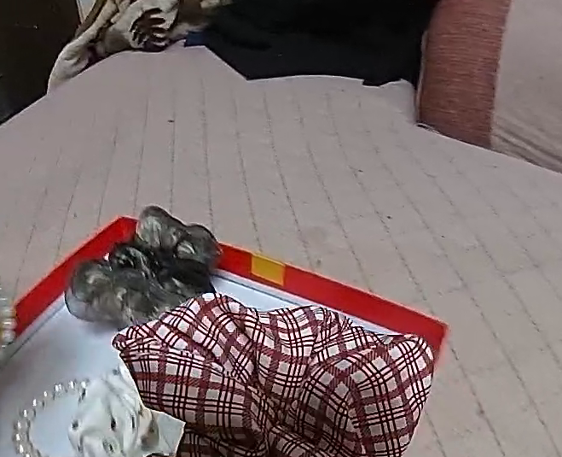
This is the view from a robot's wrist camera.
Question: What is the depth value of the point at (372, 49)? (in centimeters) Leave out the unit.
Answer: 64.6

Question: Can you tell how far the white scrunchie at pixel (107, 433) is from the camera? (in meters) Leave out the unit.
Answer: 0.220

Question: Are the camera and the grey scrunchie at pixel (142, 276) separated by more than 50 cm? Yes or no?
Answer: No.

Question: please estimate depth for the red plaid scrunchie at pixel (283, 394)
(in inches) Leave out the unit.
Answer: 4.2

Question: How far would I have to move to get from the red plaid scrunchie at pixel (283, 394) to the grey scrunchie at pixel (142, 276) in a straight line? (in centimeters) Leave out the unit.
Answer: 22.2

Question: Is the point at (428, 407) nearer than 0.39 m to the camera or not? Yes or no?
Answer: Yes.

